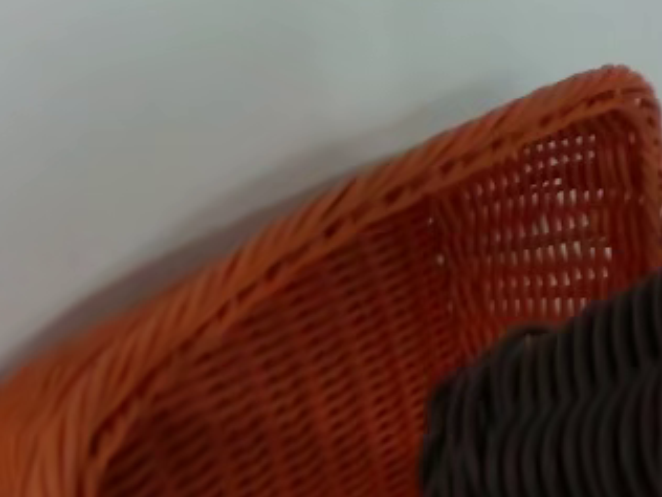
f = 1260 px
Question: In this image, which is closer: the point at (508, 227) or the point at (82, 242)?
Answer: The point at (82, 242).

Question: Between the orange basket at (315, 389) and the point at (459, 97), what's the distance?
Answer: ~14.2 cm.

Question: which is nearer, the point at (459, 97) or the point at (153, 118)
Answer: The point at (153, 118).

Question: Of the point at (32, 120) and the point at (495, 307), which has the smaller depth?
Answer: The point at (32, 120).

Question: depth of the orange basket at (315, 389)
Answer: ~44.2 cm.

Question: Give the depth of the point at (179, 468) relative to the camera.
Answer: ~39.4 cm.

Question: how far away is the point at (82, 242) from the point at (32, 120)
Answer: ~3.9 cm.

